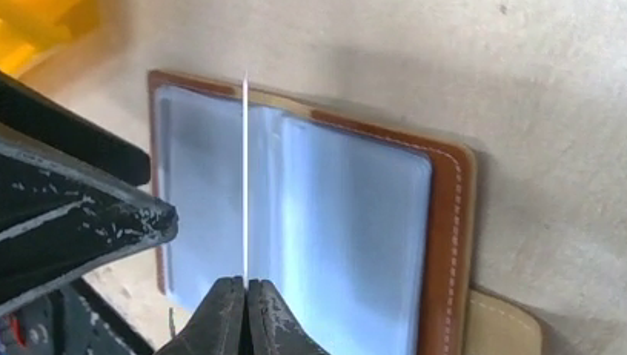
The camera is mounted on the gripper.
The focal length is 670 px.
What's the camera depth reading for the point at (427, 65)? about 7.2 inches
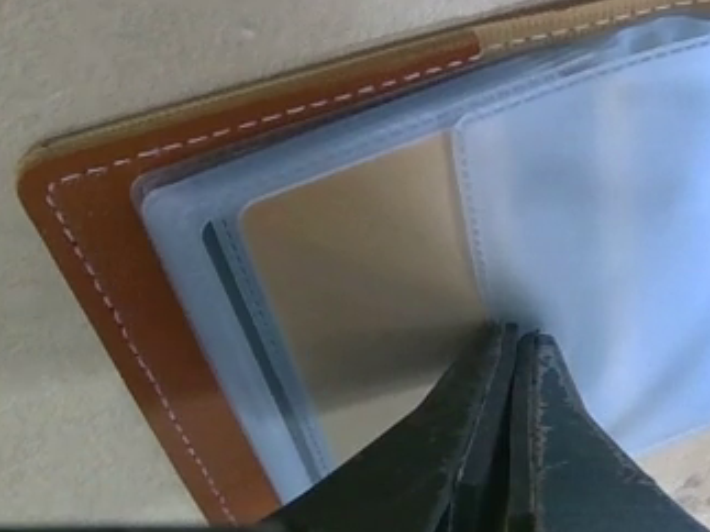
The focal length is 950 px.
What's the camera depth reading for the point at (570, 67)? about 4.7 inches
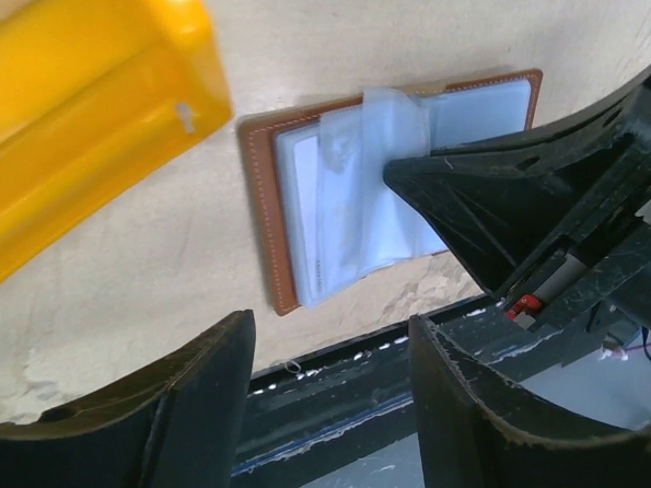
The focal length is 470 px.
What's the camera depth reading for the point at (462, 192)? about 8.0 inches
